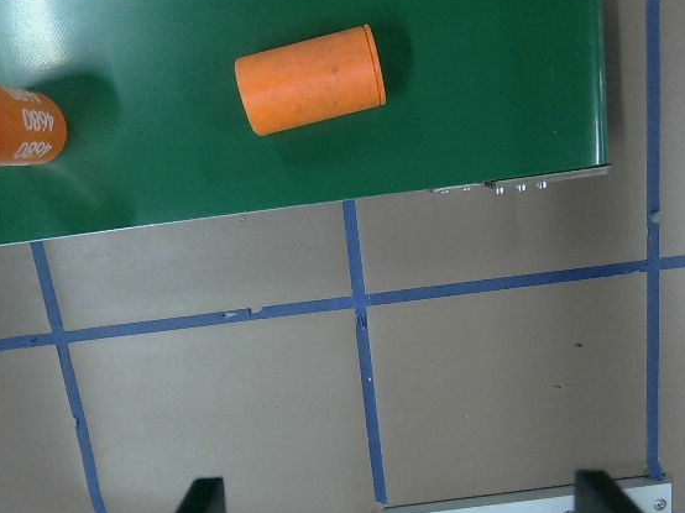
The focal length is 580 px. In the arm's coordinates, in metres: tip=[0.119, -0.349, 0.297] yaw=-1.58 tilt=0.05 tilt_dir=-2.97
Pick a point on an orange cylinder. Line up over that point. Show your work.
Orange cylinder: pixel (322, 78)
Going straight down, the gripper lands at: (365, 289)
Offset right in the picture: about -0.025 m
Offset up in the picture: about 0.144 m
Picture right, in the arm's axes = (cos(yaw), sin(yaw)) = (cos(-1.58), sin(-1.58)) = (-0.009, -1.000)
Picture up, in the arm's axes = (-sin(yaw), cos(yaw)) = (1.000, -0.009)
Move = offset right * picture right + offset up * picture up = -0.025 * (-0.009, -1.000) + 0.144 * (1.000, -0.009) = (0.144, 0.024) m
New position = tip + move = (0.119, -0.349) + (0.144, 0.024) = (0.263, -0.325) m
Length of the move = sqrt(0.144^2 + 0.024^2) = 0.146 m
Lined up already (within 0.02 m)? 0.146 >= 0.02, so no
